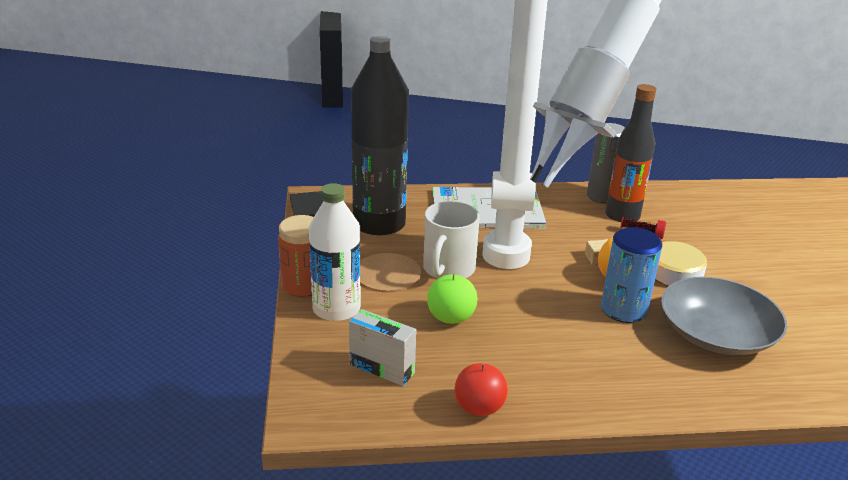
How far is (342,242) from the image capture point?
1052mm

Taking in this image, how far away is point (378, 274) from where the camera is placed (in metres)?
1.21

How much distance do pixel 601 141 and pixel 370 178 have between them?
1.334 feet

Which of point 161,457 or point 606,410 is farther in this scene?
point 161,457

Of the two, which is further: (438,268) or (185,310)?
(185,310)

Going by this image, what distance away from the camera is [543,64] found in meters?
4.09

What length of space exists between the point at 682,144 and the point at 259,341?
93.00 inches

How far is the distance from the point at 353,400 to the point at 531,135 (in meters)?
0.45

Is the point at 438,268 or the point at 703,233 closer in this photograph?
the point at 438,268

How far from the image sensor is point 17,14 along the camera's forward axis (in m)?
4.59

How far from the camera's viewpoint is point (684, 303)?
1155 mm

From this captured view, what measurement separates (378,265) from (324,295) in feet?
0.50

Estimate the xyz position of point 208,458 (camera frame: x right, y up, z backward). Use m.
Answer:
(-0.566, -0.573, -2.119)

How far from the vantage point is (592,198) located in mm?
1428

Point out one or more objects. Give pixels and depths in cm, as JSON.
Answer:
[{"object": "can", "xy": [603, 165], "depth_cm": 138.7}, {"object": "coaster", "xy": [389, 272], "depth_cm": 121.4}]

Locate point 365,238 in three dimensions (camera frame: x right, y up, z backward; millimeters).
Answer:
(-94, 2, -1302)

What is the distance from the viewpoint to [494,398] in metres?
0.94

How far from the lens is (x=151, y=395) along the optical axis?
2.31 m
